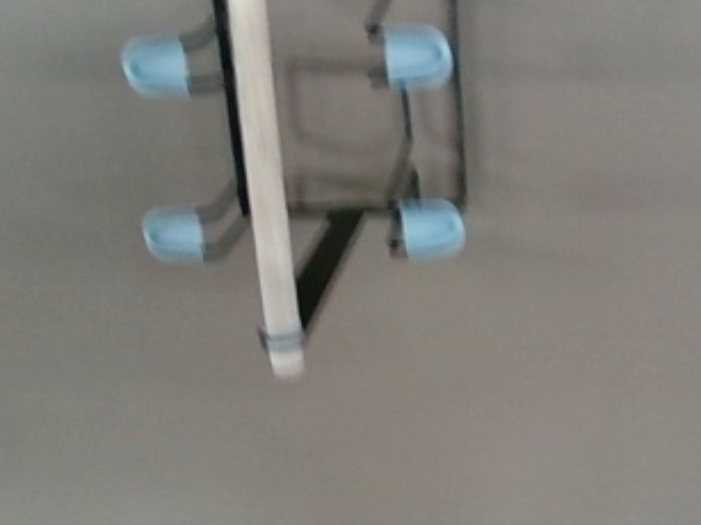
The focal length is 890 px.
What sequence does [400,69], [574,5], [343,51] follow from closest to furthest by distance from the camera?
[400,69] → [574,5] → [343,51]

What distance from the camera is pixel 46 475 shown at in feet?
2.092

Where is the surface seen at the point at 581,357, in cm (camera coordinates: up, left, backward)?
(-5.8, -14.2, -53.4)

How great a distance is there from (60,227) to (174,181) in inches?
3.22

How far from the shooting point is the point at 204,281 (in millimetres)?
555

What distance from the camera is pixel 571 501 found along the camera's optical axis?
576 millimetres

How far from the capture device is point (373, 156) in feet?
1.659

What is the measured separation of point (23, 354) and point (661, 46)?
440 mm

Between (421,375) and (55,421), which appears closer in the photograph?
(421,375)

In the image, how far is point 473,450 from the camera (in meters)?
0.573

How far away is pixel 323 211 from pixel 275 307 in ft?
0.646

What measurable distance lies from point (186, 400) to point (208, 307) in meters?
0.073

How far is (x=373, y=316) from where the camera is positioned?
546mm

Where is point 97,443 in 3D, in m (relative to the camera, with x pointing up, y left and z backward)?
(-0.124, 0.171, -0.619)

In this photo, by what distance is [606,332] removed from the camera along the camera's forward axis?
524 mm

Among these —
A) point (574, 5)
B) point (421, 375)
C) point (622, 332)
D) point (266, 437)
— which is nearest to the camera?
point (574, 5)

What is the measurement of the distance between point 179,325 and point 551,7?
0.297 meters

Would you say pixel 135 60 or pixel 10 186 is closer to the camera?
pixel 135 60

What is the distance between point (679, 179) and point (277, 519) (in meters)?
0.353

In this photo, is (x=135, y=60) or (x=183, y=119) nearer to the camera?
(x=135, y=60)

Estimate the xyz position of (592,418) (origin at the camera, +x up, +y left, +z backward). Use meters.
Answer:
(-0.099, -0.153, -0.549)

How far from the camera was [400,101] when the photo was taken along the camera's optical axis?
0.491 meters

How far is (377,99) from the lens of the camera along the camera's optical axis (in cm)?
49.3
